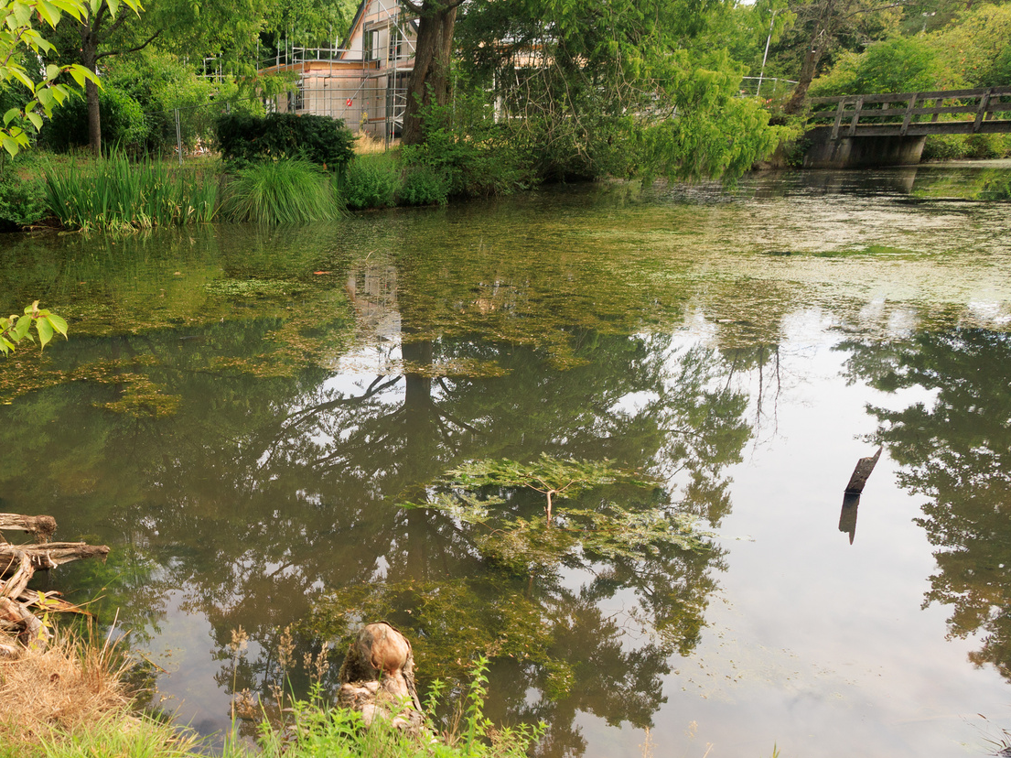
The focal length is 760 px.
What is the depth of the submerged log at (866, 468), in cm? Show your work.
Endpoints: (877, 449), (853, 494)
True size ≈ 22.3 cm
Size in pixels = √((877 − 853)² + (494 − 449)²) = 51 px
Distance from the camera = focal length × true size / size in pixels = 760 × 22.3 / 51 = 332.3 cm
